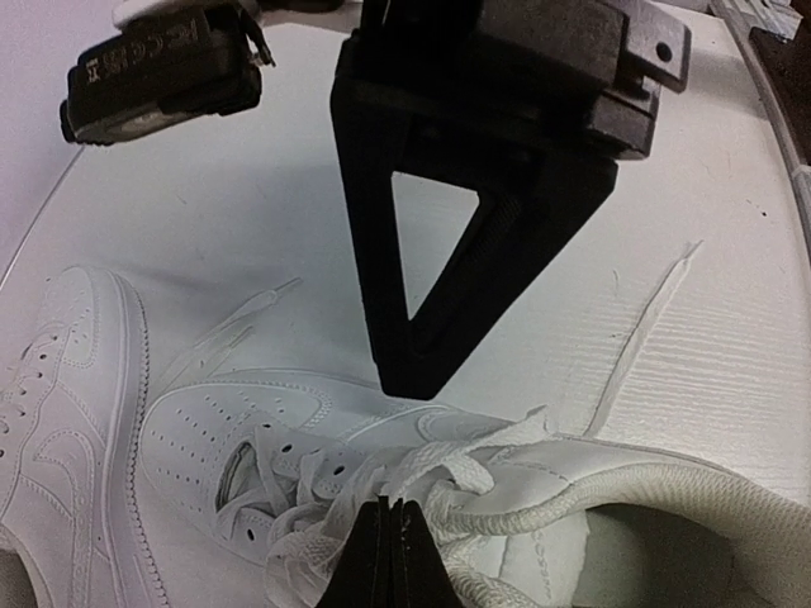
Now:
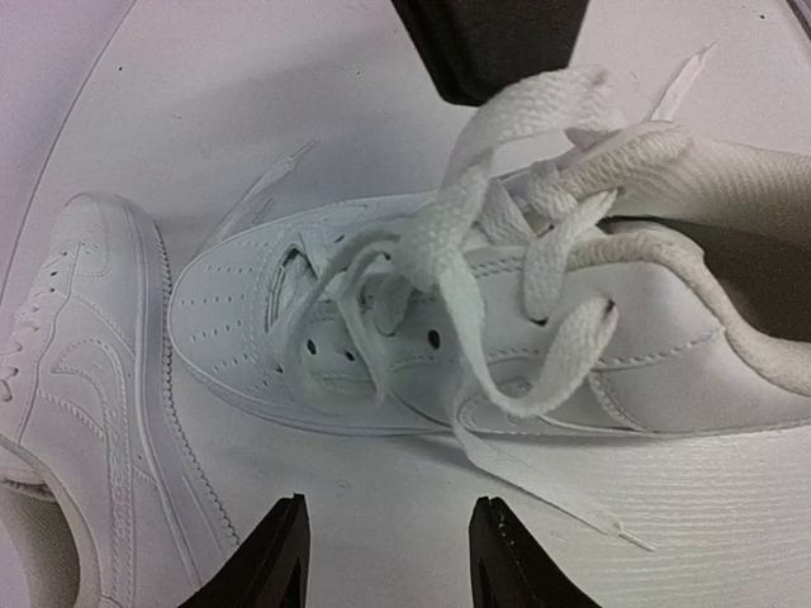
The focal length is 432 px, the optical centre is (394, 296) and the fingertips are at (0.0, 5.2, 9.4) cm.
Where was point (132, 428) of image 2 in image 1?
[96, 513]
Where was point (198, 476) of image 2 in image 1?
[146, 557]
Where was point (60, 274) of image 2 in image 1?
[48, 359]
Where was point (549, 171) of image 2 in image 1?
[442, 510]
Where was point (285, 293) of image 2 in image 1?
[236, 481]
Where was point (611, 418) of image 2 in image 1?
out of view
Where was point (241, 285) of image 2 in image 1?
[203, 449]
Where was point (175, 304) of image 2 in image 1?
[146, 431]
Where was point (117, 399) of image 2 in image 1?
[86, 487]
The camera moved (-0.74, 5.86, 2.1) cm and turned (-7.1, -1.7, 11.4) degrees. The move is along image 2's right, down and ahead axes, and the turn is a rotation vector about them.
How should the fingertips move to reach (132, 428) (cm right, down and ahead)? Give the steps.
Same point in image 1: (96, 513)
Lens distortion: too large to triangulate
Estimated depth ≈ 16.6 cm
Right of the camera ≈ -12.0 cm
Down from the camera ≈ 6.0 cm
Offset = (right, down, depth) − fingertips = (-12.0, 6.0, 16.6) − (0.0, 5.2, 9.4) = (-12.0, 0.8, 7.2) cm
Between the fingers? no
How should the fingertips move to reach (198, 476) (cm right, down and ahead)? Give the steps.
Same point in image 1: (146, 557)
Lens distortion: too large to triangulate
Estimated depth ≈ 19.4 cm
Right of the camera ≈ -10.1 cm
Down from the camera ≈ 9.3 cm
Offset = (right, down, depth) − fingertips = (-10.1, 9.3, 19.4) − (0.0, 5.2, 9.4) = (-10.1, 4.1, 10.0) cm
Between the fingers? no
